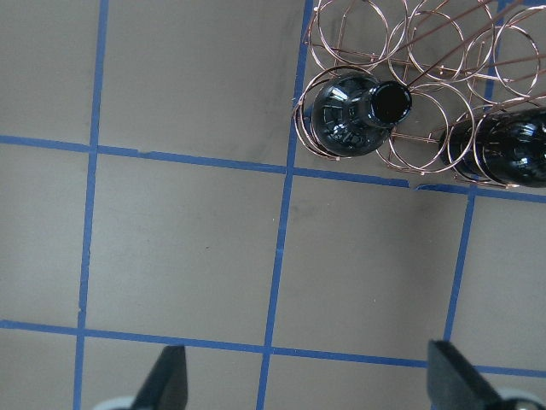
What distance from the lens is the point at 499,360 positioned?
1.754 feet

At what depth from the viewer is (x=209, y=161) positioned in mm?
493

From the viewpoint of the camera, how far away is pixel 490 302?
0.524 m

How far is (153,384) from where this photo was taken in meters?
0.116

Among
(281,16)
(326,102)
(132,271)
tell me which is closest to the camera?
(326,102)

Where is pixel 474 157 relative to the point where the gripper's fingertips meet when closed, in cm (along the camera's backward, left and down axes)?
(-23.2, -18.5, -10.5)

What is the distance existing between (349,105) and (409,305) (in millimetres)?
324

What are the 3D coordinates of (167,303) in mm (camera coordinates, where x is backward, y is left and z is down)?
(-513, 144, 132)

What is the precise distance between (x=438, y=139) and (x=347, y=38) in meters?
0.169

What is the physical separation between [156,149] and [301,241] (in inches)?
8.50

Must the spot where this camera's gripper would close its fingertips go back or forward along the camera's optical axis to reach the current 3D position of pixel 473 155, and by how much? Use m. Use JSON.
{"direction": "forward", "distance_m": 0.234}

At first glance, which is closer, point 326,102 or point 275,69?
point 326,102

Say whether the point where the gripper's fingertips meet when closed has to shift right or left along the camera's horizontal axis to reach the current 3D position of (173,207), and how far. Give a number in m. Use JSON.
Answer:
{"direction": "left", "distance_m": 0.143}

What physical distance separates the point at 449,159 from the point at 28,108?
0.505 meters

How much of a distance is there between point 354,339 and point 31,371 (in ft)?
1.416

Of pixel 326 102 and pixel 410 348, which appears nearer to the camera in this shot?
pixel 326 102

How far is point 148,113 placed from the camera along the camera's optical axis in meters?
0.483

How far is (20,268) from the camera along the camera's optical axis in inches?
19.76

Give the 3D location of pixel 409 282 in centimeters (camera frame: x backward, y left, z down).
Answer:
(-51.8, -17.2, 10.5)

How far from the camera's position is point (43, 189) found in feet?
1.610

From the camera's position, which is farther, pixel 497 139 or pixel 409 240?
pixel 409 240

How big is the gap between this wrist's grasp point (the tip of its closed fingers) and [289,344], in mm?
387

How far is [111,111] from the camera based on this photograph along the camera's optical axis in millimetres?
482

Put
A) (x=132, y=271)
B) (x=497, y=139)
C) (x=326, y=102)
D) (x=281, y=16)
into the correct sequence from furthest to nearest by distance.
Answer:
1. (x=132, y=271)
2. (x=281, y=16)
3. (x=497, y=139)
4. (x=326, y=102)

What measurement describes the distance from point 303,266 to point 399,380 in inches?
8.20

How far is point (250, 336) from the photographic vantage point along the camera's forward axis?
1.710 feet

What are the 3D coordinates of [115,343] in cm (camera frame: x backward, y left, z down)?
(-51.8, 21.4, 18.6)
